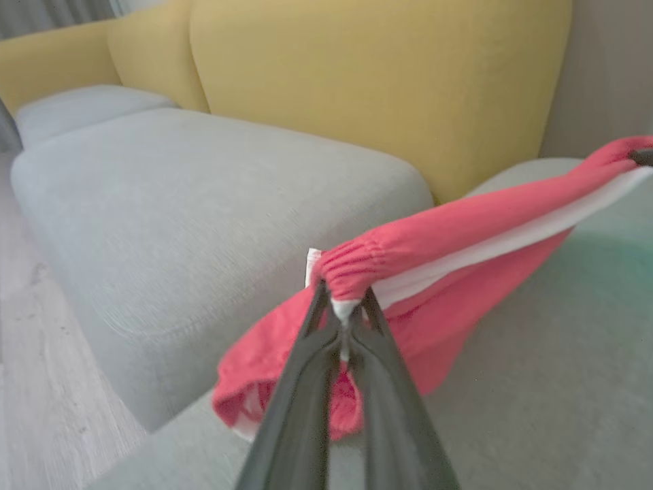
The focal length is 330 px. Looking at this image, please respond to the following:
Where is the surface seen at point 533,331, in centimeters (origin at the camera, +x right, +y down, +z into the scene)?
(15.3, 6.4, 23.5)

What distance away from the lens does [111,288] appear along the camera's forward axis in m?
0.404

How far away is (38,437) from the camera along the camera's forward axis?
61.7 cm

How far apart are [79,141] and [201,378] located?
86.9 cm

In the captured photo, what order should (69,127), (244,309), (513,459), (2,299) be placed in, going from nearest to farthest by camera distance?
(513,459)
(244,309)
(2,299)
(69,127)

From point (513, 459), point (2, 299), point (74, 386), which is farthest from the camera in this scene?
point (2, 299)

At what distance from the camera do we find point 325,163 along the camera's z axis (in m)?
0.594

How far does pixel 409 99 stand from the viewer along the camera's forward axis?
61.5 cm

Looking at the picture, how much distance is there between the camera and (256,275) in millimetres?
397

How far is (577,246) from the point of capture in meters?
0.307

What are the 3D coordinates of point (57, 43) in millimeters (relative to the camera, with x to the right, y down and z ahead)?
(-1473, -1104, 1856)

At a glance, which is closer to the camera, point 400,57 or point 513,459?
point 513,459

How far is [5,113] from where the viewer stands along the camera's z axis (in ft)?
7.828

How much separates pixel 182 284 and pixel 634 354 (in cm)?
41.3

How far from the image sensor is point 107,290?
40.3 cm

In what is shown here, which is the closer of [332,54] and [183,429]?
[183,429]

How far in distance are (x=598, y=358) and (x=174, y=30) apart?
5.001ft

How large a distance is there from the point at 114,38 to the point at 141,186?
176.2 centimetres

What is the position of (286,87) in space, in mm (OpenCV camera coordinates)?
(-104, -409, 885)

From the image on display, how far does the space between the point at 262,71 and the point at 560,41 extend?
0.705 m

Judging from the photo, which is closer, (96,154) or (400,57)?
(400,57)

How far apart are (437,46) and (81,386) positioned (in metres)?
0.948

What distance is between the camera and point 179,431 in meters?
0.238
